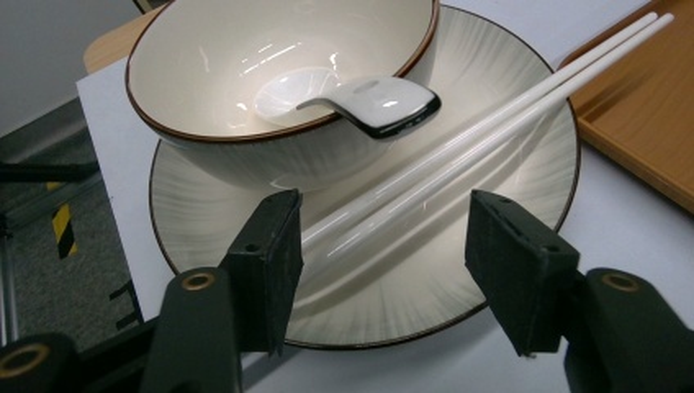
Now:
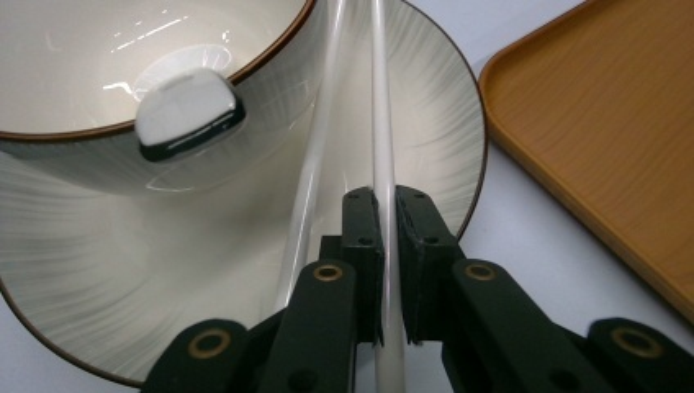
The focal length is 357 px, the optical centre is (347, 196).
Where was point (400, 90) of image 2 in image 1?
[480, 95]
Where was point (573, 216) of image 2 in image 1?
[664, 197]
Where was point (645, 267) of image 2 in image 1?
out of view
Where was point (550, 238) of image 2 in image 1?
[644, 218]
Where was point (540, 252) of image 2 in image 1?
[636, 232]
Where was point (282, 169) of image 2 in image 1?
[382, 170]
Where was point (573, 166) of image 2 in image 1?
[657, 151]
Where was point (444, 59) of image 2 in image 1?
[523, 63]
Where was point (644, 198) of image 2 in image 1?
out of view
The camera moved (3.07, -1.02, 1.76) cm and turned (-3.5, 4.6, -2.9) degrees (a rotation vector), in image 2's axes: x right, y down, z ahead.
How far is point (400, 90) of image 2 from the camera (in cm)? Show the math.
Same point in image 1: (480, 95)
Lens distortion: small
Corrected for the turn = (480, 95) rotated by (3.5, -4.6, 2.9) degrees = (456, 80)
Parallax in x = 456 - 400 = 56 px
Pixels from centre = 456 - 347 = 109 px
Depth = (focal length * move right - pixels from centre * move ahead) / parallax = (357 * 3.07 - 109 * 1.76) / 56 = (1095.99 - 191.84) / 56 = 904.15 / 56 = 16.1 cm
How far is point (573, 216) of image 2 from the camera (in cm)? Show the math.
Same point in image 1: (664, 197)
Lens distortion: small
Corrected for the turn = (664, 197) rotated by (3.5, -4.6, 2.9) degrees = (616, 190)
Parallax in x = 616 - 573 = 43 px
Pixels from centre = 616 - 347 = 269 px
Depth = (focal length * move right - pixels from centre * move ahead) / parallax = (357 * 3.07 - 269 * 1.76) / 43 = (1095.99 - 473.44) / 43 = 622.55 / 43 = 14.5 cm
